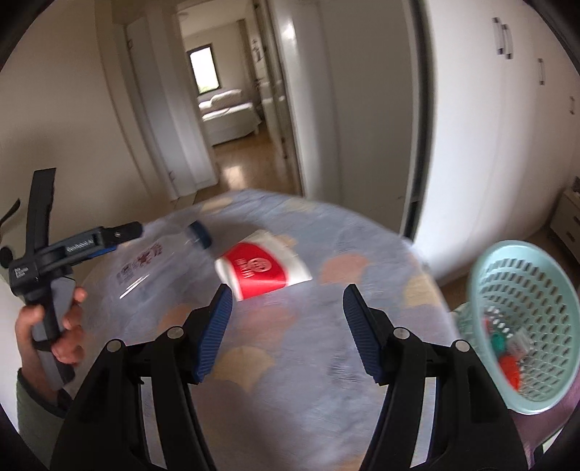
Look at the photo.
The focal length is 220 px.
**From the camera, how far is the spot at 399,120? Report lengths in mm. A rough figure will do.**
449 mm

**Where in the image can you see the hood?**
I'd need a view that shows the hood, and this one doesn't.

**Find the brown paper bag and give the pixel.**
I'd need a view that shows the brown paper bag, and this one doesn't.

**How far back from the lens is the open doorway? Report lengths in mm. A rough figure will do.**
3334 mm

